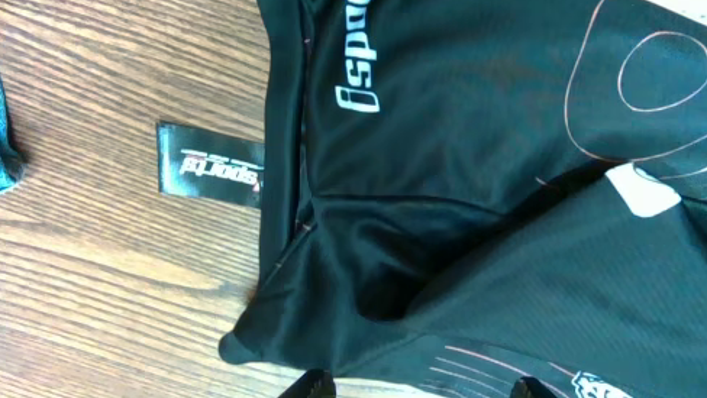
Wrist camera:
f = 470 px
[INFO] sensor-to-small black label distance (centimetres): 19.0
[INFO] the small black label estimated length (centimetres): 4.4
